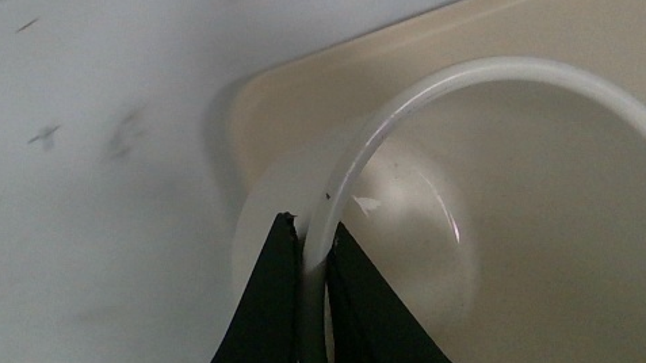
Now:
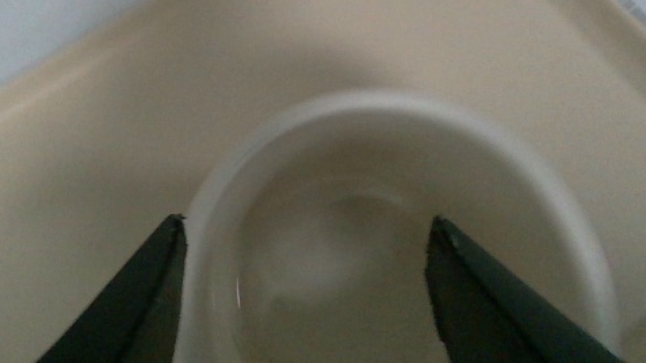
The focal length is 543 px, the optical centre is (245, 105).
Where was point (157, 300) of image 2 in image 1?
on the gripper
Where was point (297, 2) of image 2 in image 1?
[558, 29]
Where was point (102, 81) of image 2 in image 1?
[399, 61]
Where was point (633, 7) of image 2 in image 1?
out of view
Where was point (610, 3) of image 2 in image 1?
out of view
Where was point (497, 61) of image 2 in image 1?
out of view
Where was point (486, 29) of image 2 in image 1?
out of view
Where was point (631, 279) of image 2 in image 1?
out of view
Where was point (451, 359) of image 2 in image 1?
on the gripper
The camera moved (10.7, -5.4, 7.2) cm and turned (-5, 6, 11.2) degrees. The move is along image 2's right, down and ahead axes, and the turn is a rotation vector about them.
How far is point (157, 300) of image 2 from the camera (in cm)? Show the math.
Same point in image 1: it moves with the camera, so can't triangulate
Depth: about 7.9 cm
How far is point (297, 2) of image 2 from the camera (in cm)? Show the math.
Same point in image 1: (558, 29)
Lens distortion: small
Corrected for the turn = (558, 29) rotated by (5, -6, -11.2) degrees = (468, -67)
Parallax in x = 468 - 297 = 171 px
Pixels from centre = 468 - 245 = 223 px
Depth = (focal length * move right - pixels from centre * move ahead) / parallax = (543 * 10.7 - 223 * 7.2) / 171 = (5810.1 - 1605.6) / 171 = 4204.5 / 171 = 24.6 cm
